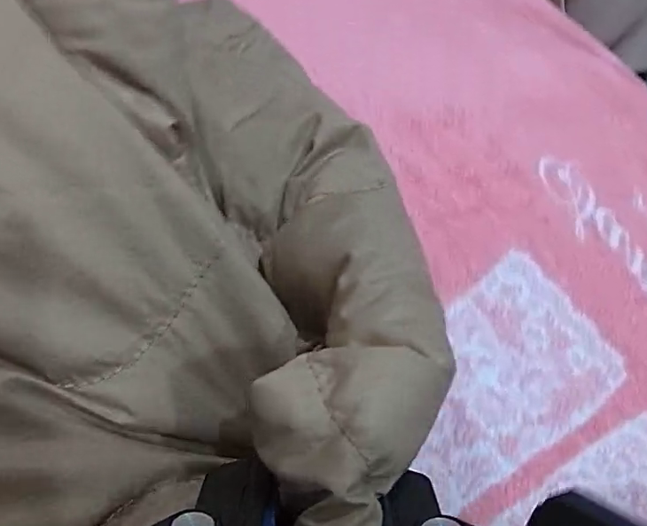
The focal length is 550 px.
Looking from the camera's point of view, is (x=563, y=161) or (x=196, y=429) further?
(x=563, y=161)

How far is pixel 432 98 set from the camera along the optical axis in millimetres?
356

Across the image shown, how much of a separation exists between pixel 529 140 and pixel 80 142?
0.31 meters

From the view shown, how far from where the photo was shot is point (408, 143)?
311 millimetres

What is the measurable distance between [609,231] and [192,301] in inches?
11.08

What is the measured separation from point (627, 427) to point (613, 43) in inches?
35.82

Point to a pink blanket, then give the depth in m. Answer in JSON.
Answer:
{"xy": [585, 168], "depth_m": 0.353}

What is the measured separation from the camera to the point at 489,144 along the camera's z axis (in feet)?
1.10

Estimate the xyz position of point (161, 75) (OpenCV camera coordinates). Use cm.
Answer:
(-4.7, -5.6, 15.0)

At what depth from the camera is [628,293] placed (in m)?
0.28

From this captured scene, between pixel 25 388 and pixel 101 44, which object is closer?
pixel 25 388

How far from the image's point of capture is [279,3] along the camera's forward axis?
1.304 ft

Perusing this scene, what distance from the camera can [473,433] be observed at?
0.20 m

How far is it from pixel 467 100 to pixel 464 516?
0.28 meters

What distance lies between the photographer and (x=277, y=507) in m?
0.08

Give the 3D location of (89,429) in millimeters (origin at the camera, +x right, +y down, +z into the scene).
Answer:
(-56, 40, 119)

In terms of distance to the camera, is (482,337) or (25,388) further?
(482,337)

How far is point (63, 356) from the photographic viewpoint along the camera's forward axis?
120 millimetres
